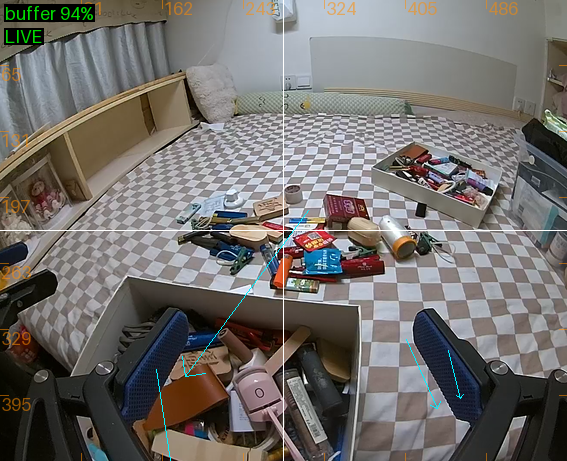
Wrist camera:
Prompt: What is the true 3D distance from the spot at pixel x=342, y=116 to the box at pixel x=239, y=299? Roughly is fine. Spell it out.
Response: one hundred nine centimetres

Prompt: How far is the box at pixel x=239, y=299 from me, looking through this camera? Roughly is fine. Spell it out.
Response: twenty-nine centimetres

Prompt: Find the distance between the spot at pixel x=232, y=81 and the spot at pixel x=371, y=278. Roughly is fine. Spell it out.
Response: one hundred thirty-eight centimetres

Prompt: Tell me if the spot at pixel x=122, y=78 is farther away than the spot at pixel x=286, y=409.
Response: yes

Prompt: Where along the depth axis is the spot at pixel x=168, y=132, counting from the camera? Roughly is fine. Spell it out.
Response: one hundred twenty centimetres

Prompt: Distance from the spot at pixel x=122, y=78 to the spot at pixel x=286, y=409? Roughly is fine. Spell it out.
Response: one hundred fifty-one centimetres

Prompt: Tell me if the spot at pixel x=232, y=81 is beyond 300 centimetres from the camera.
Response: no

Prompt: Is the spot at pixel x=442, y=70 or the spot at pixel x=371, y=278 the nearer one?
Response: the spot at pixel x=371, y=278

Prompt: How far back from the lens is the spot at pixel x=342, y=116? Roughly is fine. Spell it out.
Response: one hundred fourteen centimetres

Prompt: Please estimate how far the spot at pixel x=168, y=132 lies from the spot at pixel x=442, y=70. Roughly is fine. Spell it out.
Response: one hundred forty-four centimetres

